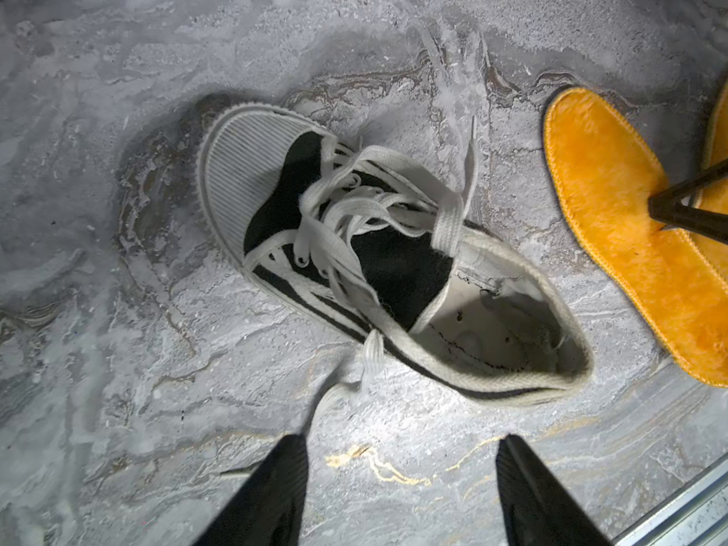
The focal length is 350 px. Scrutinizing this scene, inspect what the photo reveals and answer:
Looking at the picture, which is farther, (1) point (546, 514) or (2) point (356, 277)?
(2) point (356, 277)

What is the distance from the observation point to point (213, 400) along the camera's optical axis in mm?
231

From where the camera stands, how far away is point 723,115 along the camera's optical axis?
23.1cm

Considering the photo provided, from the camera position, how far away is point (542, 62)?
0.229 metres

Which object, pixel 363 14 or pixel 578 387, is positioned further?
pixel 363 14

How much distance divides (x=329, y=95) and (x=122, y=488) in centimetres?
25.6

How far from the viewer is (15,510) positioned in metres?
0.229

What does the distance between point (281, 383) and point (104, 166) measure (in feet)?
0.517

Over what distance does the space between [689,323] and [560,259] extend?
4.48 inches

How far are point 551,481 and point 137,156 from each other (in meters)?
0.250

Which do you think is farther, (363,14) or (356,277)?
(363,14)

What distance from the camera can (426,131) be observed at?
0.228 metres

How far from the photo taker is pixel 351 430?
23.7 centimetres

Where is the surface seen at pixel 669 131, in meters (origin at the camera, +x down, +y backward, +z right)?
(-0.102, -0.238, 0.234)

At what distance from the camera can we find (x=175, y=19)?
21.6cm

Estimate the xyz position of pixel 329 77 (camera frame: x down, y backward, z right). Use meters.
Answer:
(-0.117, -0.223, -0.021)

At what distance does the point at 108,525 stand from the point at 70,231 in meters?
0.164

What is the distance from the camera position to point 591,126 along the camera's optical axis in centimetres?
23.0

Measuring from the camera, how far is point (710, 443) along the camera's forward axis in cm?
25.7

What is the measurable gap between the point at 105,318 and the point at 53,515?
111mm

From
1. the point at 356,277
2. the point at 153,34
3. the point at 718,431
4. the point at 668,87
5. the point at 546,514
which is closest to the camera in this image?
the point at 546,514

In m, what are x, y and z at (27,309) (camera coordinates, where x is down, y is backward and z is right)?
(0.019, -0.222, -0.188)

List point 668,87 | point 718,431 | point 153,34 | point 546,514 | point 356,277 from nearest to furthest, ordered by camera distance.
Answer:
point 546,514 < point 356,277 < point 153,34 < point 668,87 < point 718,431
